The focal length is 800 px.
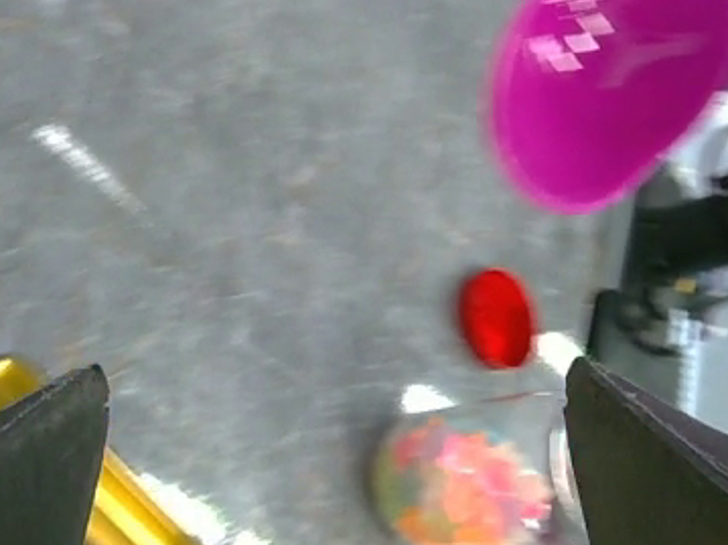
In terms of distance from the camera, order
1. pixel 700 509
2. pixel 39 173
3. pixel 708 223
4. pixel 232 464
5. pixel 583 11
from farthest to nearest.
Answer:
pixel 708 223 → pixel 232 464 → pixel 39 173 → pixel 583 11 → pixel 700 509

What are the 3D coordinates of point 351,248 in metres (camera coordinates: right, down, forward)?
(-0.007, -0.013, 0.442)

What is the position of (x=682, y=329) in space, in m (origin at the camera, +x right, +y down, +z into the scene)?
(0.268, 0.048, 0.675)

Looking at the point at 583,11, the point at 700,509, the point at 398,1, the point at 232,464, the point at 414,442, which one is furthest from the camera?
the point at 398,1

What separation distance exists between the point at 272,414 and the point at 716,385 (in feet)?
1.582

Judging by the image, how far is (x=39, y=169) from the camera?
32.8 cm

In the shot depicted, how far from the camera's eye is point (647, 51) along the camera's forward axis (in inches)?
8.23

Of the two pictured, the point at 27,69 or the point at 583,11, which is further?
the point at 27,69

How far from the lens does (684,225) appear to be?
0.630 metres

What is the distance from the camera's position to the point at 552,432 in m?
0.392

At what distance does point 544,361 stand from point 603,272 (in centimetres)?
12.4

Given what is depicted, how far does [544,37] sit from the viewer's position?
19.5 cm

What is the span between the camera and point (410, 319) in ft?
1.512

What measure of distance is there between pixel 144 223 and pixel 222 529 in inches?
5.51

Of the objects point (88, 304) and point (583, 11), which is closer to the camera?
point (583, 11)

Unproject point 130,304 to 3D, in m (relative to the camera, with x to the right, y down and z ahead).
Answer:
(-0.101, 0.014, 0.341)

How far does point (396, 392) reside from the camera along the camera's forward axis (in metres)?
0.438

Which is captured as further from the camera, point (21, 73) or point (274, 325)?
point (274, 325)

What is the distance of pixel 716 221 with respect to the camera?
2.018 ft

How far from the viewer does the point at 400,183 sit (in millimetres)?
486

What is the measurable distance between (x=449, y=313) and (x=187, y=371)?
7.38 inches

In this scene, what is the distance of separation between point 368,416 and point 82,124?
0.203 metres

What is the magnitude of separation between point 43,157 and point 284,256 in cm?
12.8
